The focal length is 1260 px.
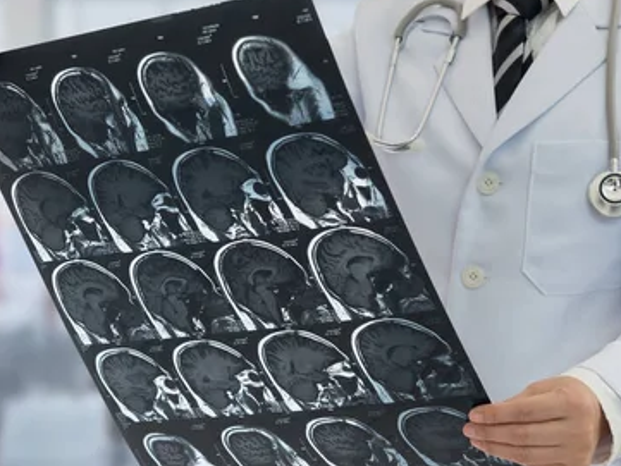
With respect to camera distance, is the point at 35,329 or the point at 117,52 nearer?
the point at 117,52

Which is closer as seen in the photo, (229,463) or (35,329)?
(229,463)

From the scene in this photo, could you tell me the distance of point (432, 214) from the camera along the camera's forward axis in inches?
43.9

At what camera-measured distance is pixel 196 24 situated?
0.91 metres

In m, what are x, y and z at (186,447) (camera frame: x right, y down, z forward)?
(-0.11, 0.19, 1.09)

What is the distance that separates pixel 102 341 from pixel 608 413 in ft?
1.42

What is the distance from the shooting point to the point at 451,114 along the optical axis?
1.13 meters

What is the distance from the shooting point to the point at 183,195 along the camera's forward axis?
3.22 ft

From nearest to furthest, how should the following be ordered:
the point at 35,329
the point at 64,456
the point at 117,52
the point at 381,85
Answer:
the point at 117,52 → the point at 381,85 → the point at 64,456 → the point at 35,329

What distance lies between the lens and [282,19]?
34.3 inches

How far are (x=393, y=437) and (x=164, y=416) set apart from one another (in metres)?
0.21

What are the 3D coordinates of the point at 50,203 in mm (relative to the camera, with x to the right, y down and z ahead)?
(-219, -25, 1054)

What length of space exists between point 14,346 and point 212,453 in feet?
23.6

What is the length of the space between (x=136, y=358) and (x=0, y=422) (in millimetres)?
6181

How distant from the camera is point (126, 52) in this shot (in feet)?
3.11

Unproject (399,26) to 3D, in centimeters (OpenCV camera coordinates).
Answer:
(8, -19, 117)

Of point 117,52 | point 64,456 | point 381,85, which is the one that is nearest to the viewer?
point 117,52

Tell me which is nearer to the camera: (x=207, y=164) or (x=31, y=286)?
(x=207, y=164)

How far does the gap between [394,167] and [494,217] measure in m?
0.11

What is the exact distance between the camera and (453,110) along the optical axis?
113 centimetres

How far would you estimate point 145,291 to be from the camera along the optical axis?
1035 millimetres

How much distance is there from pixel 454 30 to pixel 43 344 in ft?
23.1

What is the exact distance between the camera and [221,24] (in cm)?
90
